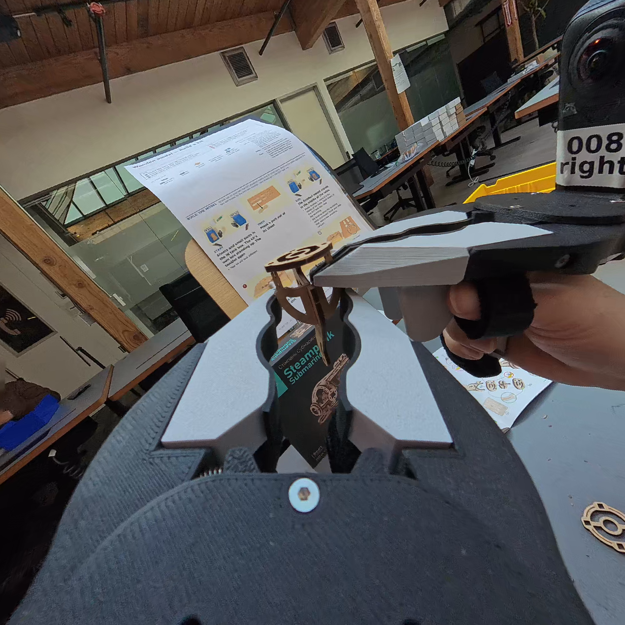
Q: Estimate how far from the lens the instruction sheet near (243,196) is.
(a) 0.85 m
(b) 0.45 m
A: (b) 0.45 m
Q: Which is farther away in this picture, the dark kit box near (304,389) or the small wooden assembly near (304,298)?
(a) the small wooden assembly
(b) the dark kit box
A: (b) the dark kit box
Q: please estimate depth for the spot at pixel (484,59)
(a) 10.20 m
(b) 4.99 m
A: (b) 4.99 m
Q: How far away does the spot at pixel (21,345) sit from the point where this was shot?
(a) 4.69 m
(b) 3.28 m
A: (b) 3.28 m
